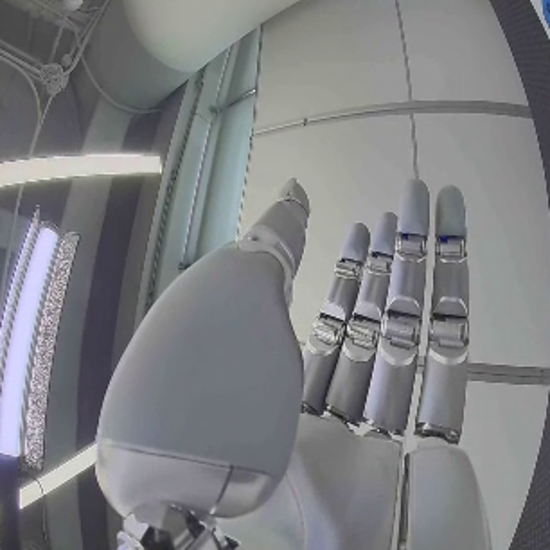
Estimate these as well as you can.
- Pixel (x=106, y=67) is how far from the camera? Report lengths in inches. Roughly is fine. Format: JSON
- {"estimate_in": 51}
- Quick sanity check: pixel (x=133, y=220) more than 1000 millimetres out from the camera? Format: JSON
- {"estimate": true}
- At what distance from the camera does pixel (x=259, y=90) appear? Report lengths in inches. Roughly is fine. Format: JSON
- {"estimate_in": 51}
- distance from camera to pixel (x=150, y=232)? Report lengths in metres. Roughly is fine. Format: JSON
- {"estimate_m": 1.73}
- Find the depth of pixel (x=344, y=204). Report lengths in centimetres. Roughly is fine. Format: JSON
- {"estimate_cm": 102}
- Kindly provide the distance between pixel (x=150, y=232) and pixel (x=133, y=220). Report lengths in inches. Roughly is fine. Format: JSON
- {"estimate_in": 13}
